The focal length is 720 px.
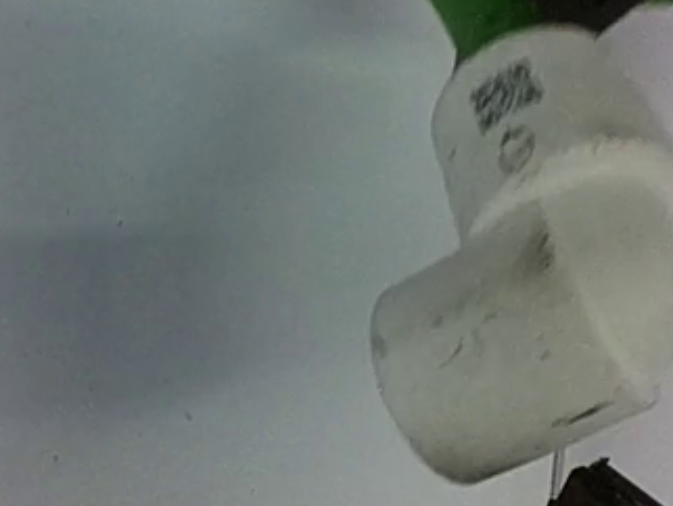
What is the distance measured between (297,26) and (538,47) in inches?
9.51

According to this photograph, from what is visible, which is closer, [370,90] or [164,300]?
[164,300]

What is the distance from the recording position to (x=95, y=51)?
0.261 metres

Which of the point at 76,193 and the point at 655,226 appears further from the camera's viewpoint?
the point at 76,193

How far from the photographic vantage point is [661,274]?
9.0 cm

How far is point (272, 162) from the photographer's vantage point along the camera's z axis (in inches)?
12.84

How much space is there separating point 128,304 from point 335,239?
116mm

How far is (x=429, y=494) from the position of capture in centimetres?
43.4

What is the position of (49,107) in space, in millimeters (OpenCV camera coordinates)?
(-107, -53, 250)

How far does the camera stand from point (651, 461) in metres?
0.539

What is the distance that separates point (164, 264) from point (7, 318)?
71 millimetres

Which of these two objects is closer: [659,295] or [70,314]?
[659,295]

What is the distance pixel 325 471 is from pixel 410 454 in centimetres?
6.9

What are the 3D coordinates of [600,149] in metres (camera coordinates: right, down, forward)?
(0.036, -0.013, 0.093)

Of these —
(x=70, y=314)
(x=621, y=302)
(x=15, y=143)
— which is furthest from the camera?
(x=70, y=314)

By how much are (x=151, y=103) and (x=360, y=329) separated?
16.4 centimetres

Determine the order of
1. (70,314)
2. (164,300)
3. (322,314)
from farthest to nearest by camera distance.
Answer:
(322,314), (164,300), (70,314)

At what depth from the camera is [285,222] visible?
0.335 m

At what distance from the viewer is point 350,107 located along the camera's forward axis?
0.358 m

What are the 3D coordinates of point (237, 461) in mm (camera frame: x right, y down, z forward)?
(-45, 98, 328)

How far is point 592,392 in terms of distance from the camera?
8.9 cm

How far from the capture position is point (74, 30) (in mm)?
254

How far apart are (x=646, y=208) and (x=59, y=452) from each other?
0.246 metres
